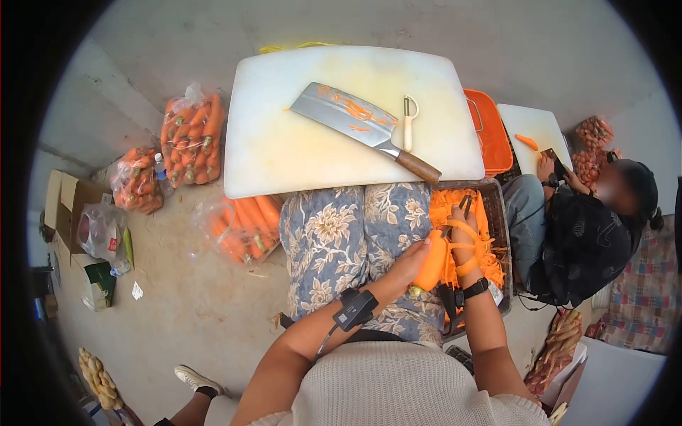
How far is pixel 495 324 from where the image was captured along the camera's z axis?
31.2 centimetres

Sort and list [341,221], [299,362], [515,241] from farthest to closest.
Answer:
[515,241] > [341,221] > [299,362]

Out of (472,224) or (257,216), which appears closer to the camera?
(472,224)

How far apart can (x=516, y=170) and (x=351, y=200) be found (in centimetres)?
81.5

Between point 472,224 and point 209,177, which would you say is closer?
point 472,224

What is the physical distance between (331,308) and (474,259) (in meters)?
0.280

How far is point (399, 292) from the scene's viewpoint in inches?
14.33

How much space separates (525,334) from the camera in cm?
98.5

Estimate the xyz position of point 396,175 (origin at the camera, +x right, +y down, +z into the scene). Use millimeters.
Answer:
(70, -95, 410)

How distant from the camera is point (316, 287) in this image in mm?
390

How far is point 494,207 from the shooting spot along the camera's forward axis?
66.1 centimetres

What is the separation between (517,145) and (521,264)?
47.2 cm

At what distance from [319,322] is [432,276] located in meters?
0.214

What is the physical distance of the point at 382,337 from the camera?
1.146 ft

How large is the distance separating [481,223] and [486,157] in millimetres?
247

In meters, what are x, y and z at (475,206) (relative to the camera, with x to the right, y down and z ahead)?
(0.417, -0.069, 0.714)

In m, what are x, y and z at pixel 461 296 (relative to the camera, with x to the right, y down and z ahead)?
(0.188, 0.133, 0.363)

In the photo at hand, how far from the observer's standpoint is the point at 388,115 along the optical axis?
1.288 ft

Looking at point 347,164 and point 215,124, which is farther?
point 215,124

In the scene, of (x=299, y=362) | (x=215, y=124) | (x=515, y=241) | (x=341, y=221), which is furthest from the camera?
(x=515, y=241)

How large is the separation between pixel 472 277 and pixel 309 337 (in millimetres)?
306

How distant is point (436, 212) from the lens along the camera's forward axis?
2.016 feet

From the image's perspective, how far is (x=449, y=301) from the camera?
370mm
